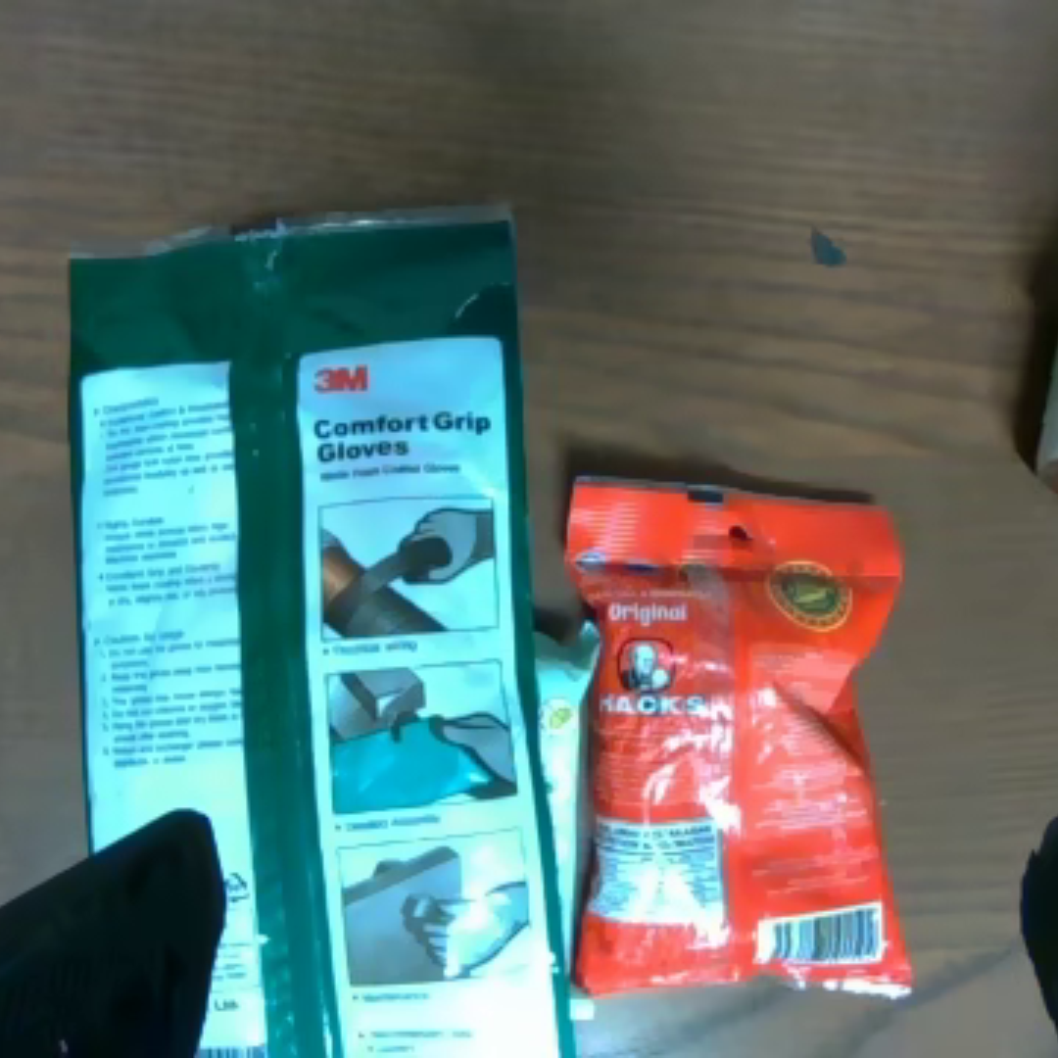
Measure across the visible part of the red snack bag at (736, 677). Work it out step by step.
Actual size ≈ 15.3 cm
Edge pixels: (733, 491), (743, 976)
Apparent size = √((743 − 733)² + (976 − 491)²) = 485 px
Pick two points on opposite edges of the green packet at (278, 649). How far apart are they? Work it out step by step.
Actual size ≈ 13.1 cm
Edge pixels: (83, 664), (529, 631)
Apparent size = √((529 − 83)² + (664 − 631)²) = 447 px
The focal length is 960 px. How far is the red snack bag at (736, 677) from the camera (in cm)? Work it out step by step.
Distance from the camera = focal length × actual size ÷ apparent size = 960 × 15.3 ÷ 485 = 30.3 cm
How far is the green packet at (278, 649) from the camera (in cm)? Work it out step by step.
Distance from the camera = focal length × actual size ÷ apparent size = 960 × 13.1 ÷ 447 = 28.1 cm
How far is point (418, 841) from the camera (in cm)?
26.3
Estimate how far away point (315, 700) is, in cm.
26.6
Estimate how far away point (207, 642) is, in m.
0.272
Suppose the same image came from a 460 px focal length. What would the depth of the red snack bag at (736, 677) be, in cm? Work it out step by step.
Distance from the camera = focal length × actual size ÷ apparent size = 460 × 15.3 ÷ 485 = 14.5 cm
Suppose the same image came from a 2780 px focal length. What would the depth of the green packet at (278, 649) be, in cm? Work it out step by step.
Distance from the camera = focal length × actual size ÷ apparent size = 2780 × 13.1 ÷ 447 = 81.5 cm
